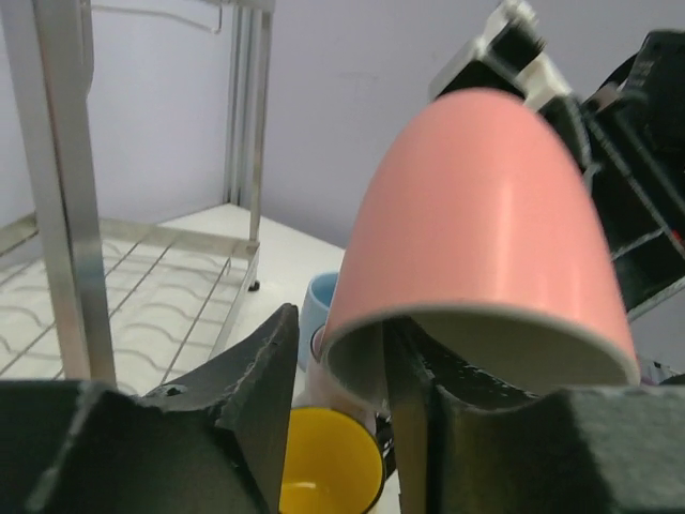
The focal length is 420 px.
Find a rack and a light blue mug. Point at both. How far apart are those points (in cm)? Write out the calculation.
Rack: pixel (139, 300), depth ≈ 44.1 cm
Light blue mug: pixel (322, 286), depth ≈ 46.8 cm
Difference in the image plane ≈ 19.3 cm
Depth difference = 46.8 − 44.1 = 2.7 cm
Distance = √(difference in the image plane² + depth difference²) = √(19.3² + 2.7²) = 19.5 cm
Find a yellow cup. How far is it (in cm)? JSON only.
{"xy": [334, 470], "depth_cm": 30.9}
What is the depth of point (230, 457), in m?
0.061
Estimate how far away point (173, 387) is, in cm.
7.5
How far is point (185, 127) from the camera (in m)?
0.729
